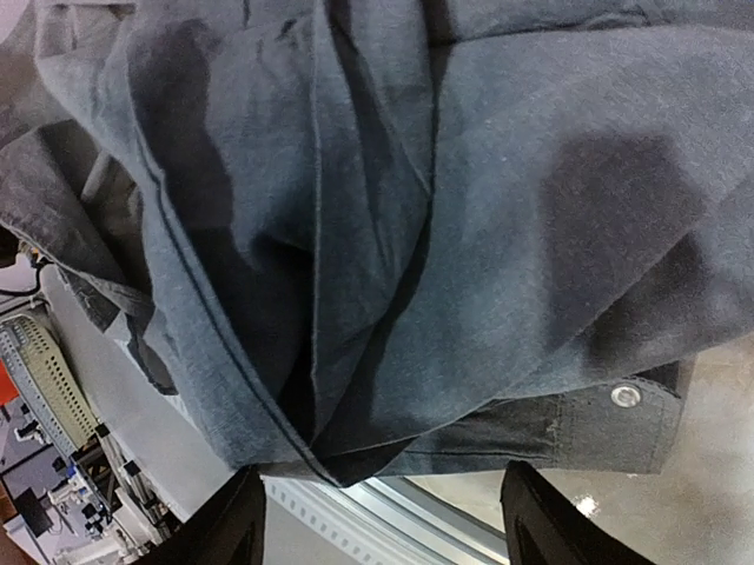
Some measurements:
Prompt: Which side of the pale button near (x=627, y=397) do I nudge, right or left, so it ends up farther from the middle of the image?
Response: left

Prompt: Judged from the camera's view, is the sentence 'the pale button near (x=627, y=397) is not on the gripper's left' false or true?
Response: true

